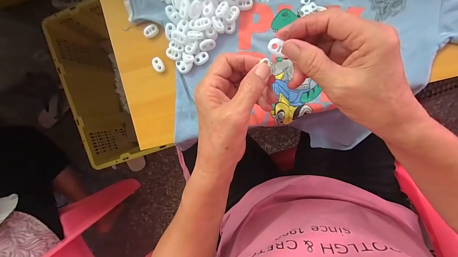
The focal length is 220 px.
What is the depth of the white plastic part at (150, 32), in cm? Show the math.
Endpoints: (144, 35), (158, 26)
Physical size ≈ 2.3 cm
Size in pixels = √((158 - 144)² + (35 - 26)²) = 17 px
Distance from the camera = focal length × physical size / size in pixels = 220 × 2.3 / 17 = 29.8 cm
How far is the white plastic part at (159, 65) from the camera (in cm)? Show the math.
Endpoints: (154, 57), (162, 72)
Physical size ≈ 2.5 cm
Size in pixels = √((162 - 154)² + (72 - 57)²) = 17 px
Distance from the camera = focal length × physical size / size in pixels = 220 × 2.5 / 17 = 32.4 cm
